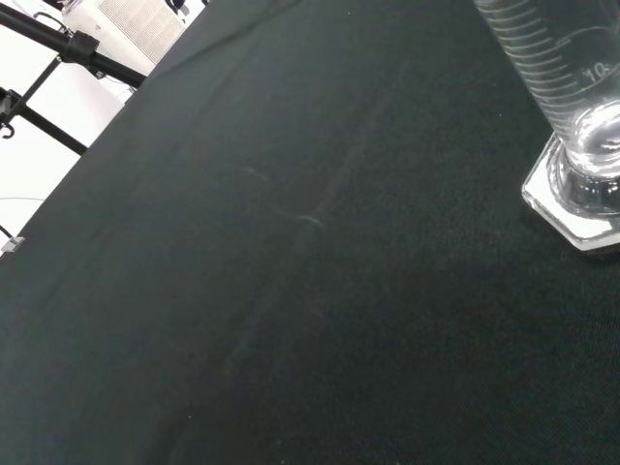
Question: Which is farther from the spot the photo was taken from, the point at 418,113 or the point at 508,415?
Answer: point at 418,113

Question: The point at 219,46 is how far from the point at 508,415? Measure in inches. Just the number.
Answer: 20.7

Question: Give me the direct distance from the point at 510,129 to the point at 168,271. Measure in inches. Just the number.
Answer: 8.0

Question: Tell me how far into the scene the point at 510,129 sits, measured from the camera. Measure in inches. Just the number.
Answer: 8.8

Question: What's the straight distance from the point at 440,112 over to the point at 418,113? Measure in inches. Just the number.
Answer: 0.5

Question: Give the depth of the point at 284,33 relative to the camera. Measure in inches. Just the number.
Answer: 19.2

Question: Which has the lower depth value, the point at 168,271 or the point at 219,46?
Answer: point at 168,271

